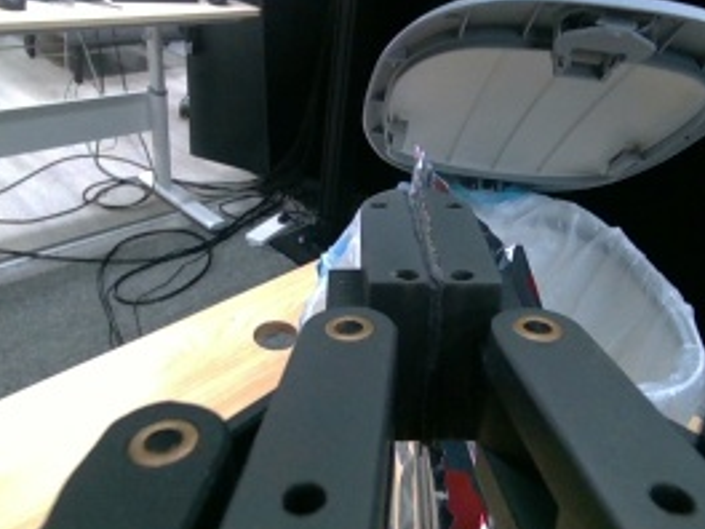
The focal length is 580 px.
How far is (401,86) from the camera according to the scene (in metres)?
0.311

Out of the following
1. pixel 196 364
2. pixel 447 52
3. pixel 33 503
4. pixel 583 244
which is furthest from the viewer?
pixel 196 364

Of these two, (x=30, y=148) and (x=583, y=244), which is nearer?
(x=583, y=244)

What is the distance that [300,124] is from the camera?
2.016 meters

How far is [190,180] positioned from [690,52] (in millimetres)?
2232

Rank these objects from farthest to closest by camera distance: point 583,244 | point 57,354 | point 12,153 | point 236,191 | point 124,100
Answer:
point 236,191 → point 124,100 → point 12,153 → point 57,354 → point 583,244

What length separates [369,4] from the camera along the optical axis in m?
1.494

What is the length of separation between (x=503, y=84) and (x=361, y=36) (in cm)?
133.4

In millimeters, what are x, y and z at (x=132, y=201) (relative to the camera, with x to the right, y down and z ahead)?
(-803, -231, 2140)

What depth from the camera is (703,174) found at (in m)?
1.095

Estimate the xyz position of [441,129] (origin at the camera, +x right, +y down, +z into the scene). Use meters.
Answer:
(0.057, -0.085, 0.363)

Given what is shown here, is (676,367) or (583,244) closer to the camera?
(676,367)

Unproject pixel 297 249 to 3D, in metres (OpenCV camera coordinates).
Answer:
(-0.181, -0.050, 1.954)

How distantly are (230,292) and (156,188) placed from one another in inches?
28.38

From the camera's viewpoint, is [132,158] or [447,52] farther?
[132,158]

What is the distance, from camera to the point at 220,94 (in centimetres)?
207.3

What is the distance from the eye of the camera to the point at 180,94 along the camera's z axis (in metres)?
2.839

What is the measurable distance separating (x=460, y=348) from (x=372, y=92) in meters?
0.253

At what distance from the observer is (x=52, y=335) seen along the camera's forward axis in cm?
151.3

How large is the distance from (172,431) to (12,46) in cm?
417.6

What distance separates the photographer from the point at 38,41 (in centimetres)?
336.5

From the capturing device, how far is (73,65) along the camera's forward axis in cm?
307.3

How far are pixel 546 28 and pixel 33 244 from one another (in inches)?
76.12
